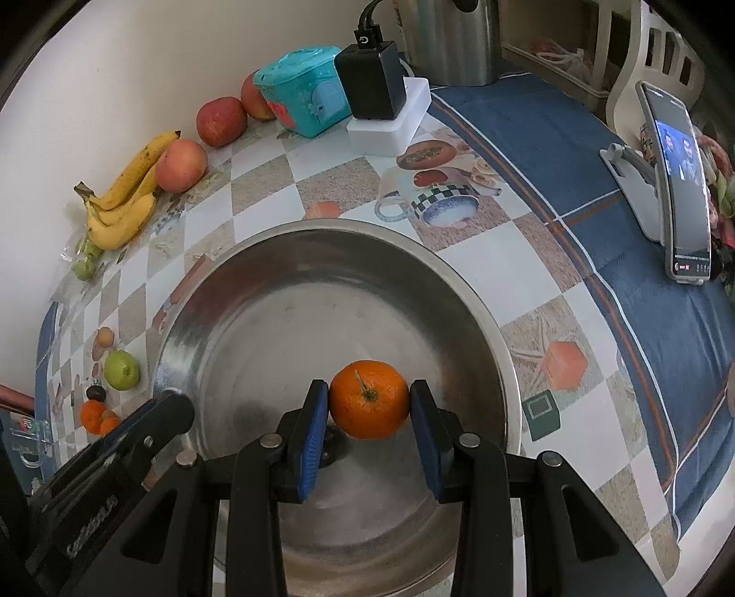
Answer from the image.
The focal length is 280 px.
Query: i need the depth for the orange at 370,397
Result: 11.3 centimetres, roughly.
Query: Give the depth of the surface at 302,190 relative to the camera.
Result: I'd say 22.2 centimetres.
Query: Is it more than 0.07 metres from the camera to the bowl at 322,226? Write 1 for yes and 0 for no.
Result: 1
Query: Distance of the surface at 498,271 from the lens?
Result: It's roughly 16.1 centimetres from the lens.
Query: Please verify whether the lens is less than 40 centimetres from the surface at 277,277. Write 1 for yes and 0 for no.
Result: 1
